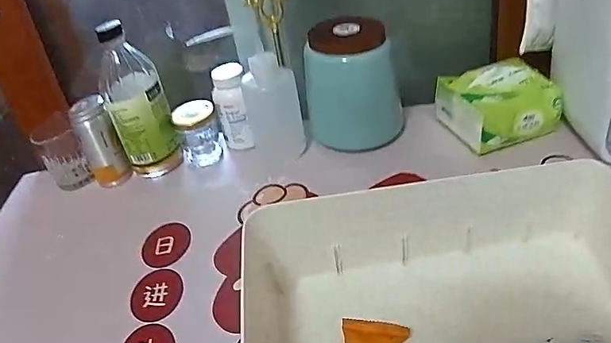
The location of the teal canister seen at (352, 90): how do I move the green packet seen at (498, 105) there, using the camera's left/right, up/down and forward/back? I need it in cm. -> 16.3 cm to the left, 1.2 cm up and 1.2 cm forward.
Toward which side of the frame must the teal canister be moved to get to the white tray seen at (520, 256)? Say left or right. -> Right.
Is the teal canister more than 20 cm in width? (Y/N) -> N.
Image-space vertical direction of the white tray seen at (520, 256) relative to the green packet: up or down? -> Down.
